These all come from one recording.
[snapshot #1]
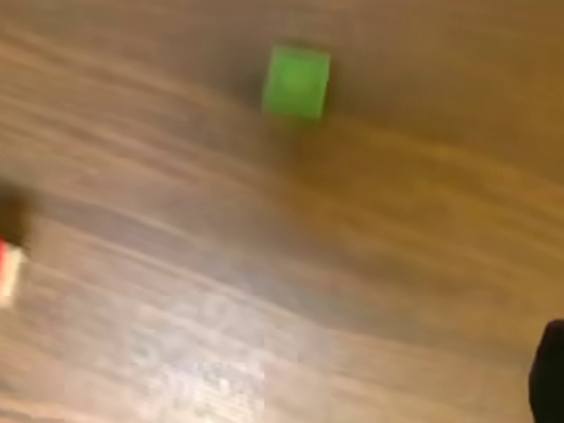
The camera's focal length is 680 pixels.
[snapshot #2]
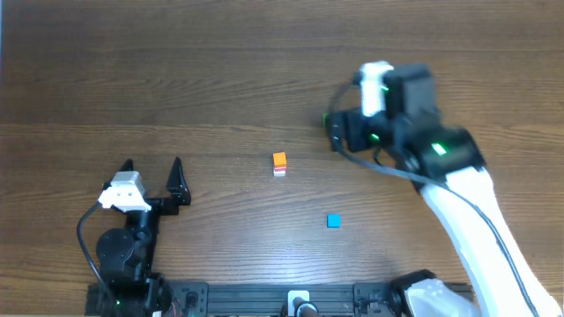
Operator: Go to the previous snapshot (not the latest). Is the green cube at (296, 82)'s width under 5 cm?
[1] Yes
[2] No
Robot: 1
